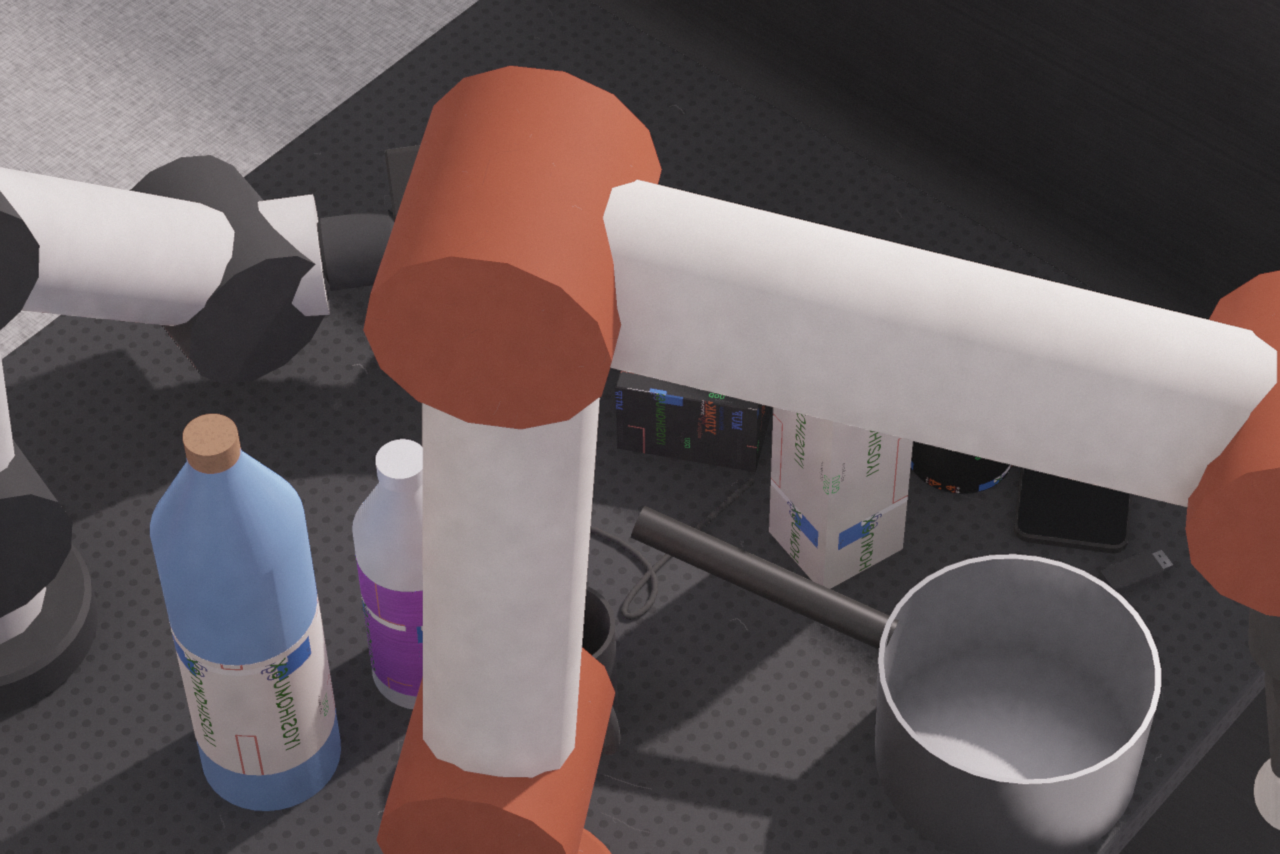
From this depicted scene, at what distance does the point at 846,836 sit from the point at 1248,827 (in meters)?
0.734

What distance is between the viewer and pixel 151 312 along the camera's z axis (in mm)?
1836

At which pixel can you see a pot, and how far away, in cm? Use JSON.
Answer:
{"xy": [983, 691], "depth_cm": 185.3}

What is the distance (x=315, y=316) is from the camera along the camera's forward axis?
194.9cm

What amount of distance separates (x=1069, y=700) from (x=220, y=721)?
1.759 feet

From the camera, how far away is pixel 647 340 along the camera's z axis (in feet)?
4.114

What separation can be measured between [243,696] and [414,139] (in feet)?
2.013

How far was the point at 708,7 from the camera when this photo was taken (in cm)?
223.3

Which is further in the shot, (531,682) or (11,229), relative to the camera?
(11,229)

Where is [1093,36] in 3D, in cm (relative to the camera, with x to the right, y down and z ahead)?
(30.7, -26.4, 196.2)

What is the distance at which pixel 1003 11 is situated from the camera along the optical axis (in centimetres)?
200.8

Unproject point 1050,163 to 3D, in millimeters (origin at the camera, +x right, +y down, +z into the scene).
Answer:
(293, -188, 2071)

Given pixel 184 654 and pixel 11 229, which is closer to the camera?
pixel 11 229

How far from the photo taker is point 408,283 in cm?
122.3

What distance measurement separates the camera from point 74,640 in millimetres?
1855

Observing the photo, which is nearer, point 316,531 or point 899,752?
point 899,752

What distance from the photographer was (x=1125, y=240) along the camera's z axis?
6.781 feet

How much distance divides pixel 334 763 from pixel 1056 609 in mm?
465
